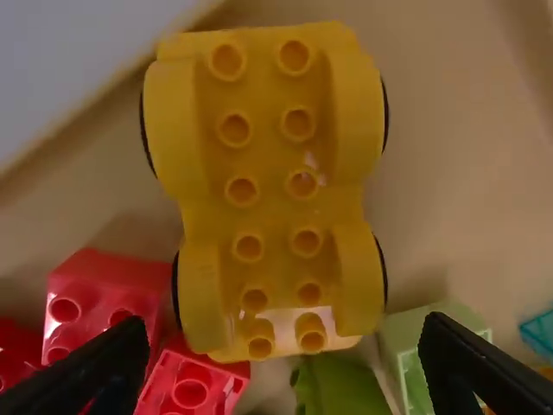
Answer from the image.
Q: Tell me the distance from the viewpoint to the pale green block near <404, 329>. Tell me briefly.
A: About 12.0 centimeters from the camera.
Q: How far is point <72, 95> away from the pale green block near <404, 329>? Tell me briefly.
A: Roughly 13.4 centimeters in a straight line.
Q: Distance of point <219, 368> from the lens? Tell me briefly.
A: Somewhere near 11.6 centimeters.
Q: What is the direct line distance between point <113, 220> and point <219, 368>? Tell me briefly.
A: I'd say 6.3 centimeters.
